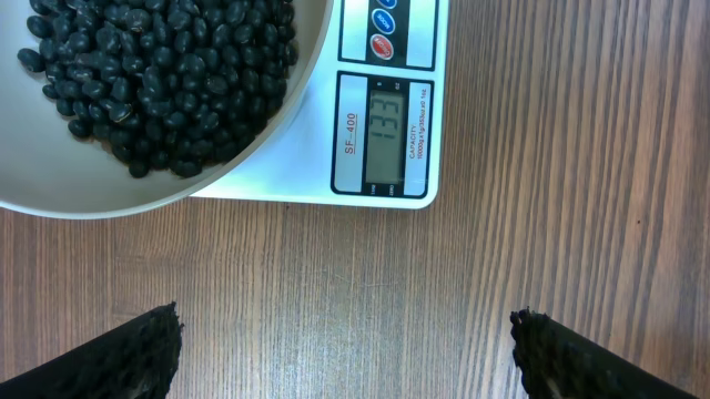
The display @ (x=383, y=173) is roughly 0.8 inches across.
